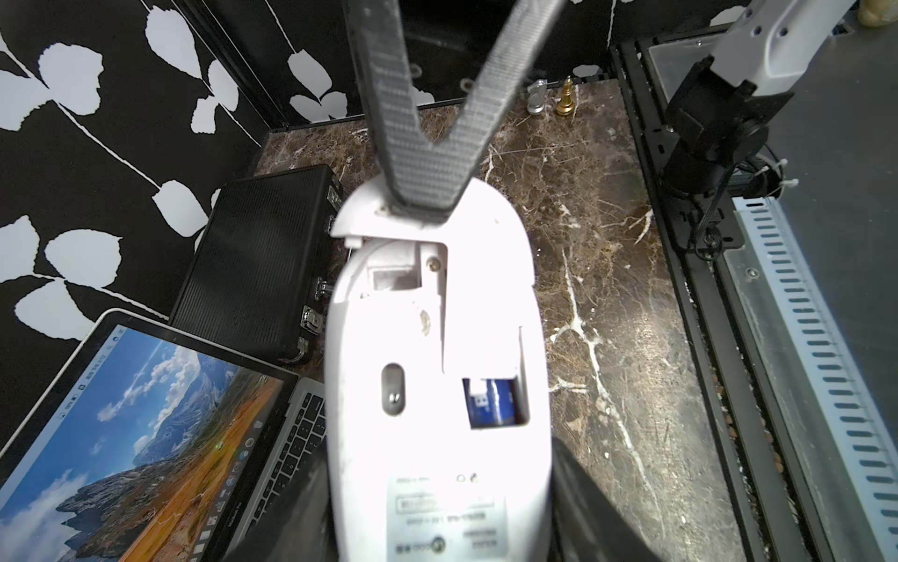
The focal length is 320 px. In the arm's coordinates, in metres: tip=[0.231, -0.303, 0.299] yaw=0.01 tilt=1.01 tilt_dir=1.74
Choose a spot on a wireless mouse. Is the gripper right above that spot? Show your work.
Wireless mouse: at (438, 341)
Spot straight below the gripper: (441, 451)
Gap right in the image: about 0.007 m
Gap up in the image: about 0.021 m
Image right, in the arm's axes = (cos(yaw), sin(yaw)) = (cos(0.01), sin(0.01)) = (1.000, 0.010)
Image up, in the arm's axes = (-sin(yaw), cos(yaw)) = (-0.010, 1.000)
Move = gap right * image right + gap up * image up = 0.007 * (1.000, 0.010) + 0.021 * (-0.010, 1.000) = (0.007, 0.021) m
Target = tip + move = (0.231, -0.303) + (0.007, 0.021) = (0.238, -0.282) m
Length of the move = sqrt(0.007^2 + 0.021^2) = 0.022 m
Lined up (within 0.02 m)? 0.022 >= 0.02, so no
